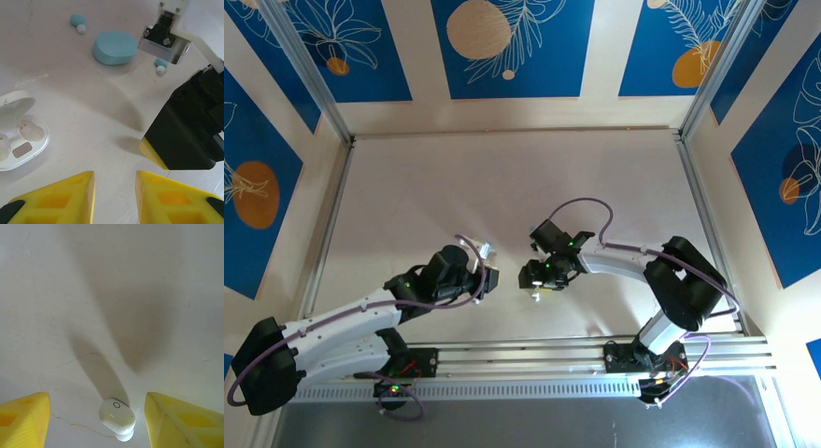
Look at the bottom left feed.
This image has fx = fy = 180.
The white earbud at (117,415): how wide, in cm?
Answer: Approximately 1.7 cm
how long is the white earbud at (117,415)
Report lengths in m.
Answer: Approximately 0.025 m
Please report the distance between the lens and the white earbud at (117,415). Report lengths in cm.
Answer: Approximately 10.5 cm
